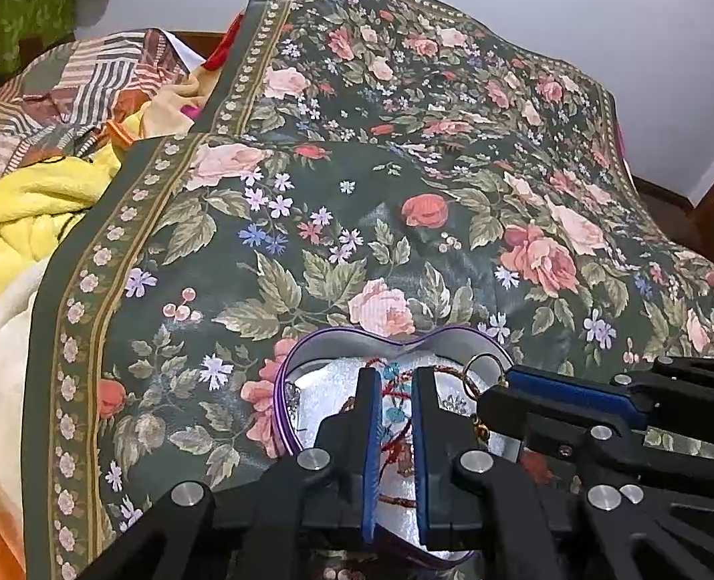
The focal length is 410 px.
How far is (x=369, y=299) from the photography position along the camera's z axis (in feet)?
0.70

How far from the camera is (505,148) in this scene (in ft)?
1.25

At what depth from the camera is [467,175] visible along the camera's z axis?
27.9 centimetres

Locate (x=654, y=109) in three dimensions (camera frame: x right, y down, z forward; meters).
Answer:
(1.342, -0.832, 1.379)

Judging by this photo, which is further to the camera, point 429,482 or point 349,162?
point 349,162

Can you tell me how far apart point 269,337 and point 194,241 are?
0.07m

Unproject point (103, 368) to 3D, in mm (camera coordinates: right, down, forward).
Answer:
(-115, 35, 157)

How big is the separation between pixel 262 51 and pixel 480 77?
0.35 m

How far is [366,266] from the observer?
8.67 inches

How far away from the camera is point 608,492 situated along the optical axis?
0.06 metres

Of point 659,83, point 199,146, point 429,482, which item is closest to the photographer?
point 429,482

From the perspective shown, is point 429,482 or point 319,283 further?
point 319,283

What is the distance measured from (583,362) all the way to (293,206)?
19.3 centimetres

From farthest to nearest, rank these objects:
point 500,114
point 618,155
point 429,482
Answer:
point 618,155 > point 500,114 > point 429,482

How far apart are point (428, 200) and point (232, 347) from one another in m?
0.14

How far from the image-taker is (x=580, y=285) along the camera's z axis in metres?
0.23

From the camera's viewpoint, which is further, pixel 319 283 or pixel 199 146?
pixel 199 146

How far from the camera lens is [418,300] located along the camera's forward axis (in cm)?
21.7

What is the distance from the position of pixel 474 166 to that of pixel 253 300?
19.7 cm

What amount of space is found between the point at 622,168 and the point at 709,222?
163.0 centimetres

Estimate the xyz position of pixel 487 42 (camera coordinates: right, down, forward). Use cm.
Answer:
(22.5, -44.8, 61.7)

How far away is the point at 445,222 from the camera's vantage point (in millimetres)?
235

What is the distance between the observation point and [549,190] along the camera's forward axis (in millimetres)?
302
